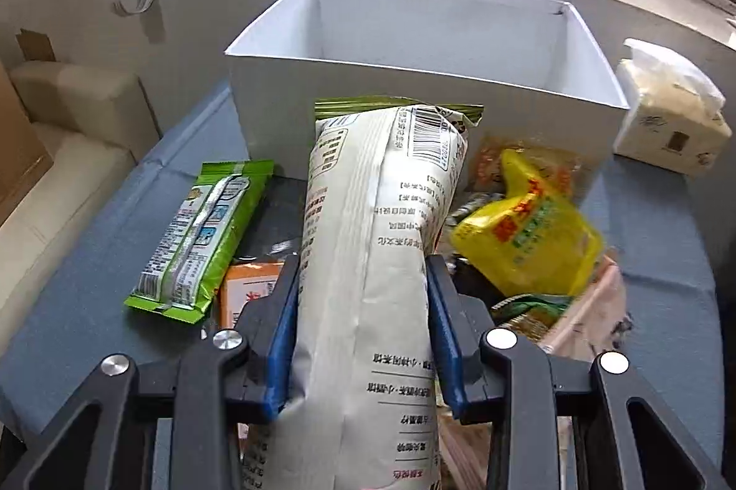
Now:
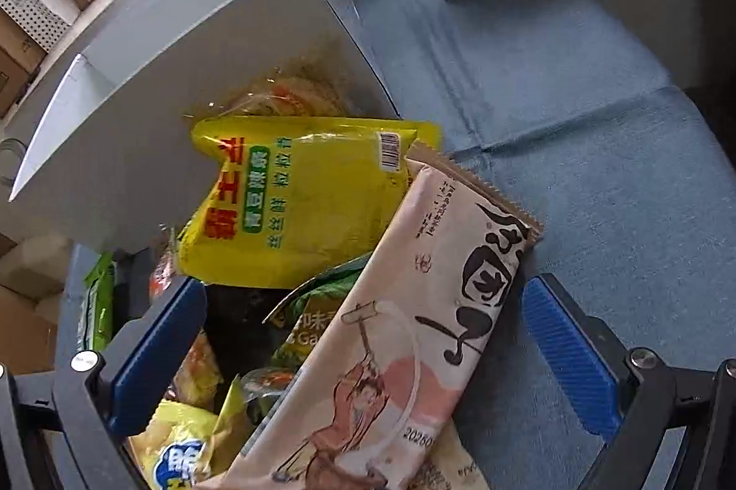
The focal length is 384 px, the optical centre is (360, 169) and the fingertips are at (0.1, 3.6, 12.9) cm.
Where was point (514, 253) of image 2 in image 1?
[627, 334]
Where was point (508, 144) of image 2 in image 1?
[630, 275]
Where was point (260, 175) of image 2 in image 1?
[542, 215]
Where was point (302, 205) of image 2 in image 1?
[546, 246]
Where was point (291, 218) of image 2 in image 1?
[536, 250]
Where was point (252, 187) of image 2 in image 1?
[535, 219]
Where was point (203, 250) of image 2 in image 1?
[482, 239]
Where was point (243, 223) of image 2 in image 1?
[515, 237]
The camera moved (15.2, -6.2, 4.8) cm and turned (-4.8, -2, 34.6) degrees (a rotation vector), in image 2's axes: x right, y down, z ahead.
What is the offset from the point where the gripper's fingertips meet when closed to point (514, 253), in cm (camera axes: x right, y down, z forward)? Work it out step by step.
In image 1: (627, 334)
Lens distortion: too large to triangulate
Depth by eye ≈ 14.4 cm
Right of the camera ≈ 6.2 cm
Down from the camera ≈ 3.4 cm
From the fingertips = (right, down, depth) − fingertips = (6.2, 3.4, 14.4) − (0.1, 3.6, 12.9) = (6.1, -0.2, 1.5) cm
Between the fingers? no
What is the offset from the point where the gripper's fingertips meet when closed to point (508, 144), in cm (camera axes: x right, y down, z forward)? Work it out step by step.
In image 1: (630, 275)
Lens distortion: too large to triangulate
Depth by eye ≈ 19.2 cm
Right of the camera ≈ 7.8 cm
Down from the camera ≈ -1.3 cm
From the fingertips = (right, down, depth) − fingertips = (7.8, -1.3, 19.2) − (0.1, 3.6, 12.9) = (7.7, -4.9, 6.3) cm
Between the fingers? no
